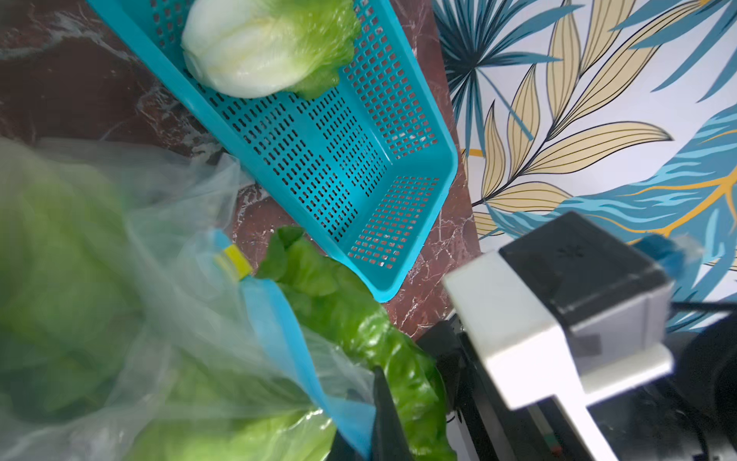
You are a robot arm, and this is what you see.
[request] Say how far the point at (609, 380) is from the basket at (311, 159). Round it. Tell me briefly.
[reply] About 14 inches.
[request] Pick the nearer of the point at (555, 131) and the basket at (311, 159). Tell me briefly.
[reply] The basket at (311, 159), it seems.
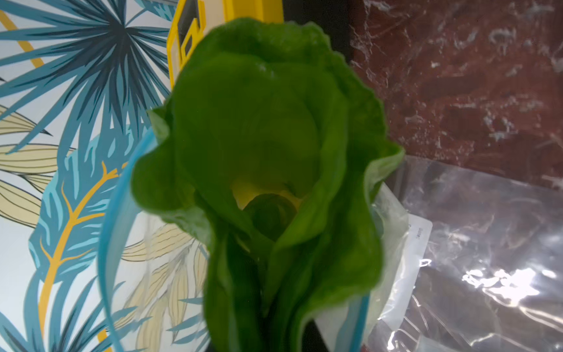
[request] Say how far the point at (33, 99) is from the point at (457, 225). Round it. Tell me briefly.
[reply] About 27 inches.
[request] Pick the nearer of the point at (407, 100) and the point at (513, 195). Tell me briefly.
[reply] The point at (513, 195), it seems.
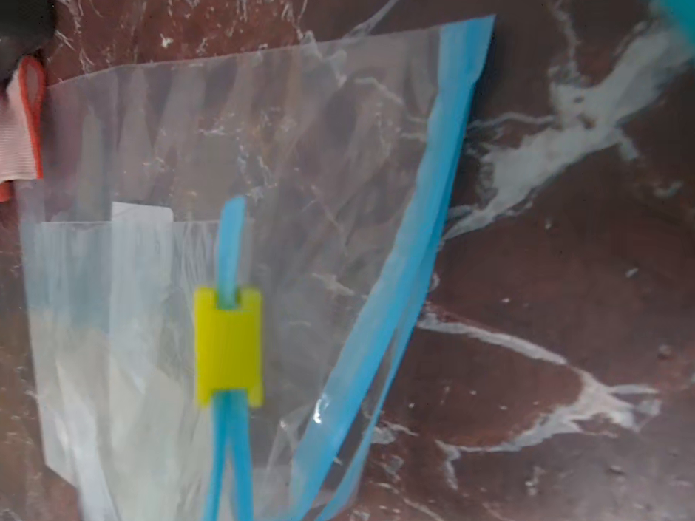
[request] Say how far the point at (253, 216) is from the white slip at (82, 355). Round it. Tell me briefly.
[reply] About 7 inches.
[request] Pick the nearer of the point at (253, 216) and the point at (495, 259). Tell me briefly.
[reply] The point at (495, 259), it seems.
